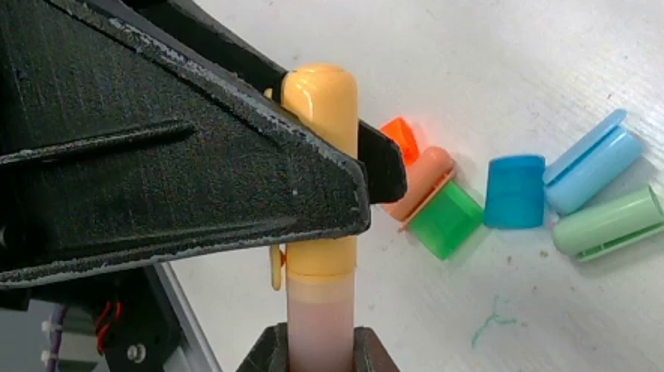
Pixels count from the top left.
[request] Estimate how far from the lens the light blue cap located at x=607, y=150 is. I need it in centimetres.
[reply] 22.8 centimetres
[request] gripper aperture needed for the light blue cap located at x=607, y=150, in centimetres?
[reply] 2.0 centimetres
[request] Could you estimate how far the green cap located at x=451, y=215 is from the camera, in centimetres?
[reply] 27.7 centimetres
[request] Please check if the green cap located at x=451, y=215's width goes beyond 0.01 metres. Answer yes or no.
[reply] yes
